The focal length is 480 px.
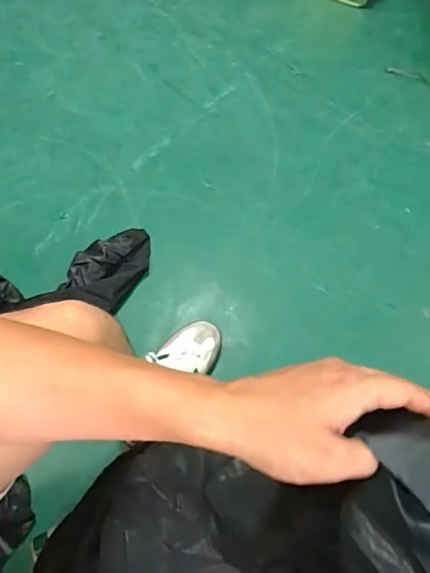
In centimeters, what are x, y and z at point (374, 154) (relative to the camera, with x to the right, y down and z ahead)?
(39.2, -32.6, 119.1)

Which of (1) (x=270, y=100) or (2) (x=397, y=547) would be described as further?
(1) (x=270, y=100)

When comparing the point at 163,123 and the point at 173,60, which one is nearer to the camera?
the point at 163,123

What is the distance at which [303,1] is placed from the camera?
149.4cm

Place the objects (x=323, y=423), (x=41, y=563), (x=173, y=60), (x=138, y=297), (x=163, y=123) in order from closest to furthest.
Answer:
(x=323, y=423) → (x=41, y=563) → (x=138, y=297) → (x=163, y=123) → (x=173, y=60)

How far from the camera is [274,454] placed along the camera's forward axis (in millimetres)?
308

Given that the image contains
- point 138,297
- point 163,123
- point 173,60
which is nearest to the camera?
point 138,297

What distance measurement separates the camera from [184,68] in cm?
131.1

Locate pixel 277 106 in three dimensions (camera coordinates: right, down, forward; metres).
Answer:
(0.164, -0.472, 1.250)

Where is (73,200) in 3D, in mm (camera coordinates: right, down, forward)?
(-331, -201, 1105)

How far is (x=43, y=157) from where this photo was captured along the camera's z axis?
1.133 m

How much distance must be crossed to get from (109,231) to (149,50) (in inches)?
25.18

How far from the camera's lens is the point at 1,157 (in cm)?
113.2

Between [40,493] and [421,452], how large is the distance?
72.3cm

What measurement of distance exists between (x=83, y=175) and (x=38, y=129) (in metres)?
0.209

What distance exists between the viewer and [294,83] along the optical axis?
4.269 feet

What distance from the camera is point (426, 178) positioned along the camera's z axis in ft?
3.884

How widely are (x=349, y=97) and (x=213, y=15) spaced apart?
0.515 m

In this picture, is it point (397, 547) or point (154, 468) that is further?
point (154, 468)

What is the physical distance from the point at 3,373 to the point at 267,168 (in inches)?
36.43

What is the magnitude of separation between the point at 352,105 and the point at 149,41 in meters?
0.616

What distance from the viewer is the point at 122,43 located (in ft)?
4.483

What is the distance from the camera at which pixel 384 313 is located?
0.985 meters
